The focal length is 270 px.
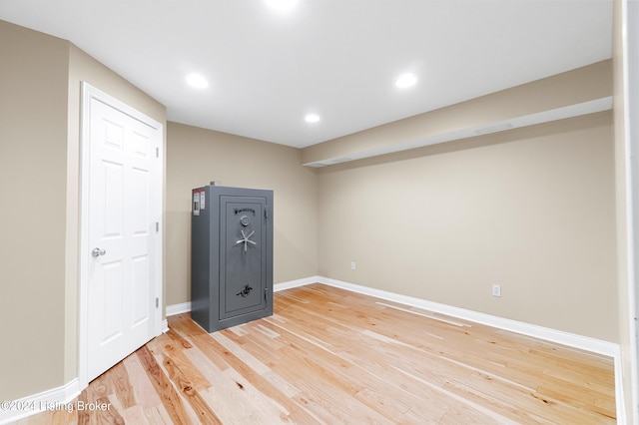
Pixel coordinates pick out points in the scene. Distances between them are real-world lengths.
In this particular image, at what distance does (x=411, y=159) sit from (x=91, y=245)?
12.3ft

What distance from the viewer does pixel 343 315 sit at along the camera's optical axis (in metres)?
3.53

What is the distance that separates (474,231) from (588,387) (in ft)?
5.52

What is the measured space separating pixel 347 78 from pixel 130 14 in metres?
1.67

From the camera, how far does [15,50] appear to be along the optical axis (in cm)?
179

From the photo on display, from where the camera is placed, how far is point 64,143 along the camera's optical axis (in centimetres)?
193

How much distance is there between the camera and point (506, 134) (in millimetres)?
3080

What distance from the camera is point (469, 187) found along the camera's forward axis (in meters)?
3.37

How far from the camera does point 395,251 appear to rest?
412 cm

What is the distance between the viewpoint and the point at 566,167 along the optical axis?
271 centimetres

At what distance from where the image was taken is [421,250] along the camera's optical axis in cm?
381

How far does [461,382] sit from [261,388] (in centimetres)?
152

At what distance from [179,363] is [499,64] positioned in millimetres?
3738

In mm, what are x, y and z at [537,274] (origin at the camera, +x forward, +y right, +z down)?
(2871, 2294, 656)

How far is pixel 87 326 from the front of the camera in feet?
6.77

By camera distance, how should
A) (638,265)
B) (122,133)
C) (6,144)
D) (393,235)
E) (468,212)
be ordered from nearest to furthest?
1. (638,265)
2. (6,144)
3. (122,133)
4. (468,212)
5. (393,235)

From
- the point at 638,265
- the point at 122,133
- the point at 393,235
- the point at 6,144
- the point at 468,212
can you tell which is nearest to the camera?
the point at 638,265

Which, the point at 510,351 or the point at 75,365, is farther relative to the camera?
the point at 510,351

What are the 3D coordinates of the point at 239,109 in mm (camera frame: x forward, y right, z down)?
(3252, -957, -1231)

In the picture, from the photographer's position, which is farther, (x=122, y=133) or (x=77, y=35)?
(x=122, y=133)

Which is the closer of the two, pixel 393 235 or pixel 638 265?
pixel 638 265

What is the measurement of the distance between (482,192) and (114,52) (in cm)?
385

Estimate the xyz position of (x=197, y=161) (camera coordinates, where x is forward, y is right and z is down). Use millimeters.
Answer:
(3859, -1729, -727)
